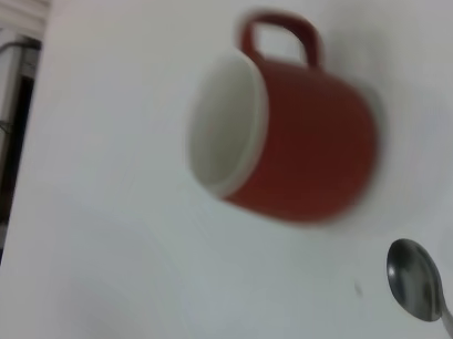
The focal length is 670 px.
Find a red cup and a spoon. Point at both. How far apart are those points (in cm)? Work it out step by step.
Red cup: pixel (285, 135), depth ≈ 35.6 cm
Spoon: pixel (412, 274), depth ≈ 21.2 cm
Gap across the image ≈ 8.1 cm
Depth gap = 35.6 − 21.2 = 14.4 cm
Straight-line distance = √(gap across the image² + depth gap²) = √(8.1² + 14.4²) = 16.5 cm
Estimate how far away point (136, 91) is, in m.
0.673
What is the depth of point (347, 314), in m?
0.412
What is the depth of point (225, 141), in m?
0.407
